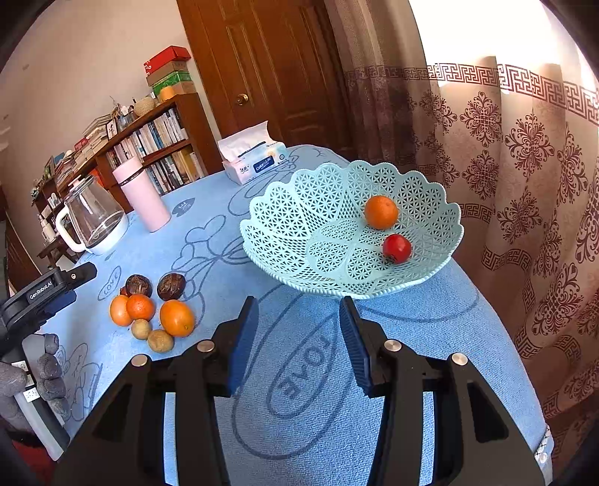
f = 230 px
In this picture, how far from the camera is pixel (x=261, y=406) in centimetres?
13.6
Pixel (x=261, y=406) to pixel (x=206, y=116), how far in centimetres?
143.8
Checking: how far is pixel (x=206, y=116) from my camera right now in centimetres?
114.1
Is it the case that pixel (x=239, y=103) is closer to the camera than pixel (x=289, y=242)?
no
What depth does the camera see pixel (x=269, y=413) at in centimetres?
13.1
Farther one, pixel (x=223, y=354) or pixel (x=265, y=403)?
pixel (x=265, y=403)
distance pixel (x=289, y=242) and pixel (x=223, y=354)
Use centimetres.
18.5
